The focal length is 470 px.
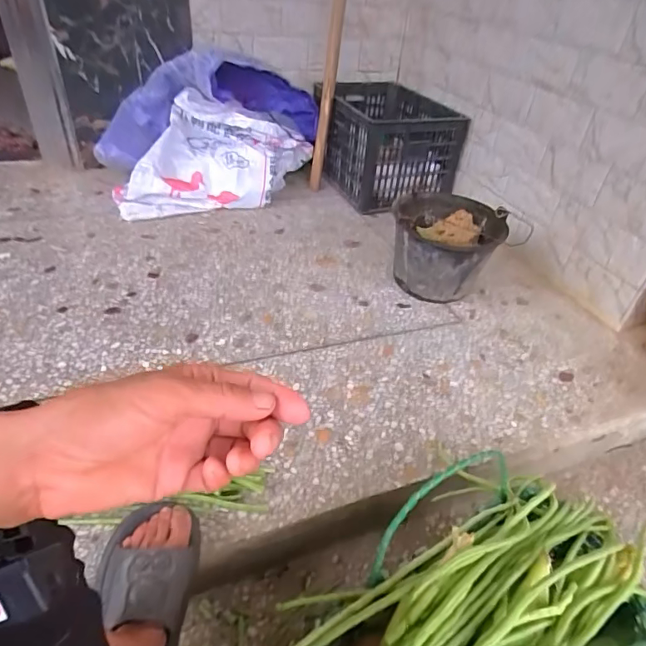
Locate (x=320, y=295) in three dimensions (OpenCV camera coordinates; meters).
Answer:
(-0.007, -0.063, 1.098)

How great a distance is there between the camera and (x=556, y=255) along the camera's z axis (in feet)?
3.86

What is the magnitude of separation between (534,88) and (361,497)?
3.605 ft

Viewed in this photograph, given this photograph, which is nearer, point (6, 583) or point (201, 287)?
point (6, 583)

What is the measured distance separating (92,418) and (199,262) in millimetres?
970

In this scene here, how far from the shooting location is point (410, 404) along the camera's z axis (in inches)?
34.21

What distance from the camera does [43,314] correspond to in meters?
0.96

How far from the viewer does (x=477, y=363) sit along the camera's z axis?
97.4cm

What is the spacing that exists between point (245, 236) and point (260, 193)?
170 millimetres

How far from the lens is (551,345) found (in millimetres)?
1031

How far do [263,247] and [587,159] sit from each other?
0.80m

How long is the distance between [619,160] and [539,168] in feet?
0.73

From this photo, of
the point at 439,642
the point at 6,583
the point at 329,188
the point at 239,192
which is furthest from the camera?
the point at 329,188

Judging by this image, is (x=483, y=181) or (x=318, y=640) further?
(x=483, y=181)

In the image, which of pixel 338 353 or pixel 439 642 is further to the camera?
pixel 338 353

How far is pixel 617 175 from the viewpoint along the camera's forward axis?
1008 mm

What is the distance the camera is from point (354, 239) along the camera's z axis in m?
1.34

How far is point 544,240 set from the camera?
119.1 centimetres

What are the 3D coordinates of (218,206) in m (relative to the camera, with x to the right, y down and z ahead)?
(-0.305, -0.341, 1.364)

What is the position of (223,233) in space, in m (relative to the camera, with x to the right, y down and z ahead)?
(-0.272, -0.245, 1.280)

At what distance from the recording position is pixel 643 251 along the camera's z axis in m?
0.98

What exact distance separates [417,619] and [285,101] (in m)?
1.46

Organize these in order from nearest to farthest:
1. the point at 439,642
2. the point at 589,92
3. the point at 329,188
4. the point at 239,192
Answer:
the point at 439,642, the point at 589,92, the point at 239,192, the point at 329,188
